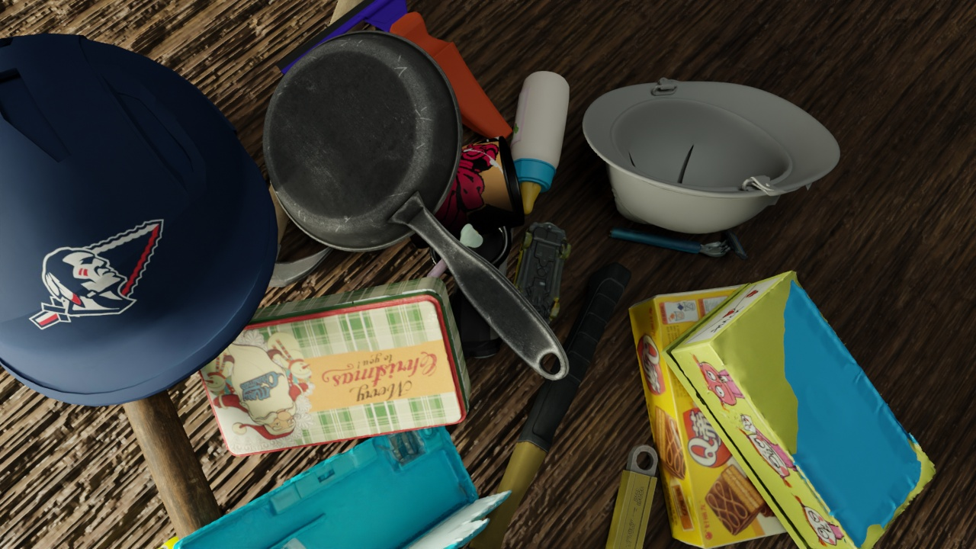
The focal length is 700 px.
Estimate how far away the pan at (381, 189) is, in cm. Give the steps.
Opposite edges: (393, 35), (541, 376)
Physical span across the view: about 30.7 cm
Span in pixels = sqrt((541 - 393)^2 + (376 - 35)^2) = 372 px
Distance = focal length * physical span / span in pixels = 700 * 30.7 / 372 = 57.8 cm
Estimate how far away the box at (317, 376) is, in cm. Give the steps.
Opposite edges: (206, 392), (461, 347)
Physical span across the view: about 20.6 cm
Span in pixels = sqrt((461 - 206)^2 + (392 - 347)^2) = 259 px
Distance = focal length * physical span / span in pixels = 700 * 20.6 / 259 = 55.7 cm
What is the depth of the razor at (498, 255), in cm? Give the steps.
Opposite edges: (486, 231), (472, 358)
Physical span across the view: about 11.9 cm
Span in pixels = sqrt((486 - 472)^2 + (358 - 231)^2) = 128 px
Distance = focal length * physical span / span in pixels = 700 * 11.9 / 128 = 65.1 cm
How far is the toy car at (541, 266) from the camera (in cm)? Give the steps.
Opposite edges: (556, 225), (540, 314)
Physical span across the view: about 8.8 cm
Span in pixels = sqrt((556 - 540)^2 + (314 - 225)^2) = 90 px
Distance = focal length * physical span / span in pixels = 700 * 8.8 / 90 = 68.4 cm
